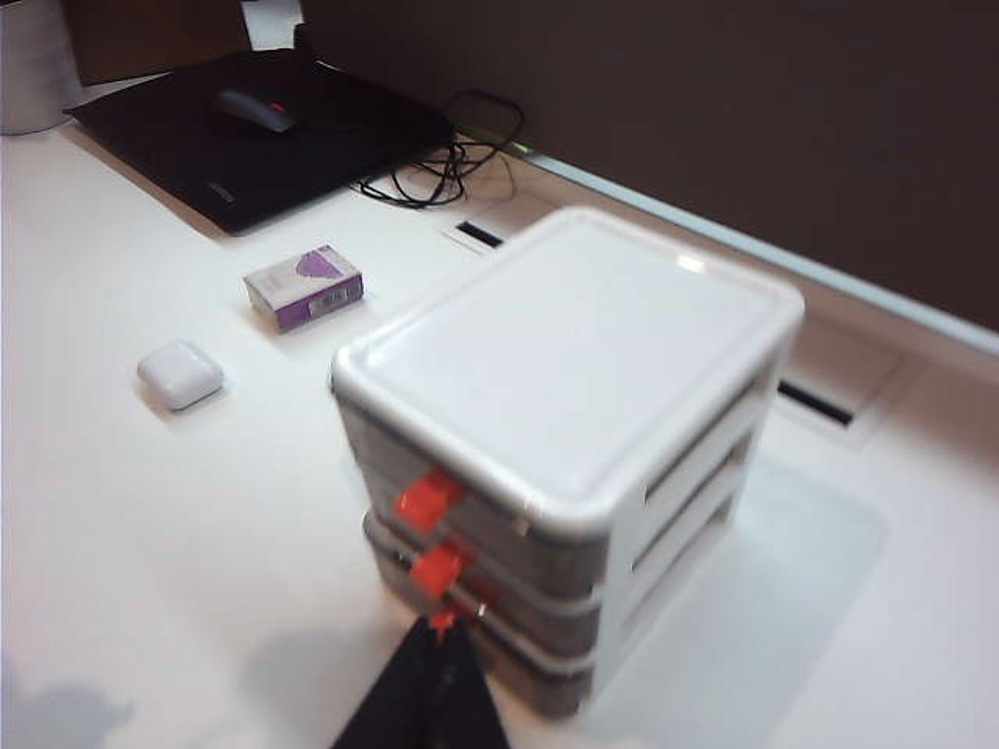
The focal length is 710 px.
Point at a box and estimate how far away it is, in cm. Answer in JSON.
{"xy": [553, 422], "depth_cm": 25.3}
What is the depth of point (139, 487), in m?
0.43
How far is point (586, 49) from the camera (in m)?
0.59
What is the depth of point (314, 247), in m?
0.63
